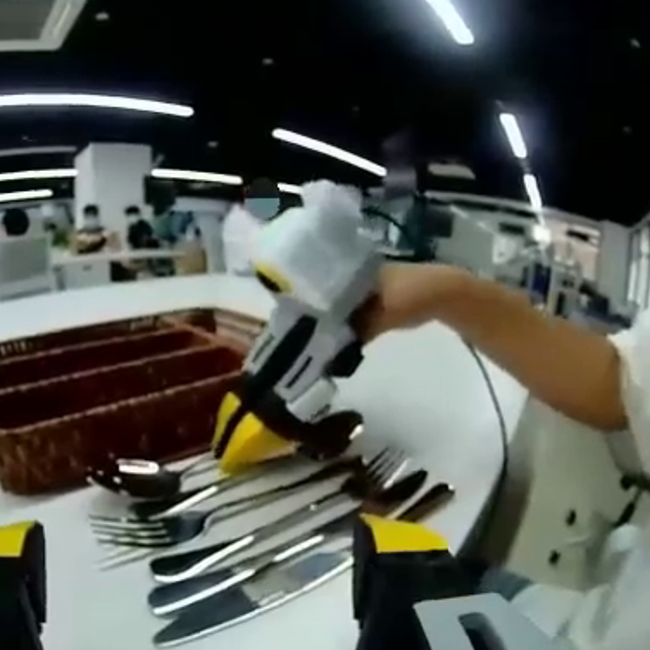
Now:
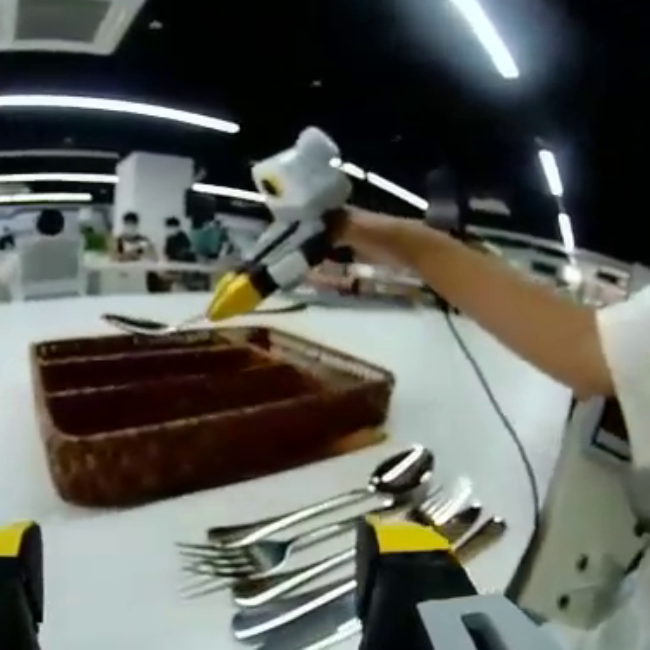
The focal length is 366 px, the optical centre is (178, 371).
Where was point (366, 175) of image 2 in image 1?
[323, 147]
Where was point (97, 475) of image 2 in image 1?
[30, 465]
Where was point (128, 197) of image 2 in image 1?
[88, 189]
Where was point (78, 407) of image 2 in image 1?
[13, 403]
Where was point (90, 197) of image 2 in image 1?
[51, 193]
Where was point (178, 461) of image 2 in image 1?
[105, 446]
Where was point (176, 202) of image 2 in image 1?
[136, 190]
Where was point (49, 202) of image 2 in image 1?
[10, 202]
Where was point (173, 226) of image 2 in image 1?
[133, 214]
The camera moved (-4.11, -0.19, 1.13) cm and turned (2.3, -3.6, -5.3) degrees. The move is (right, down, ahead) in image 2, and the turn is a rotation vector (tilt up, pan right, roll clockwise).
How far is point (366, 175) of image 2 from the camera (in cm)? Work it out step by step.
Same point in image 1: (323, 147)
Lens distortion: too large to triangulate
Depth by eye ≈ 358.0 cm
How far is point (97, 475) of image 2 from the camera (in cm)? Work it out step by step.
Same point in image 1: (30, 465)
Lens distortion: too large to triangulate
Depth by eye ≈ 22.0 cm
